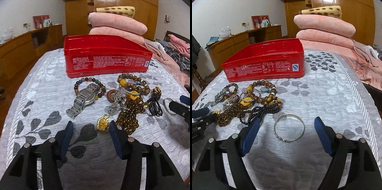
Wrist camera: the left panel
So how far is the gold pendant at <103, 124> from the grey leaf-patterned bedspread at <45, 90>?
~13.6 cm

I want to know how far the grey leaf-patterned bedspread at <45, 90> is from the camera.
~16.8 cm

Find the distance between point <98, 97> and point <30, 36>.
~182.9 cm

What is the depth value of the steel watch at <84, 99>?
~13.7 cm

Is it the open red tin box at <106, 58> or the gold pendant at <103, 124> that's farther from the camera?
The open red tin box

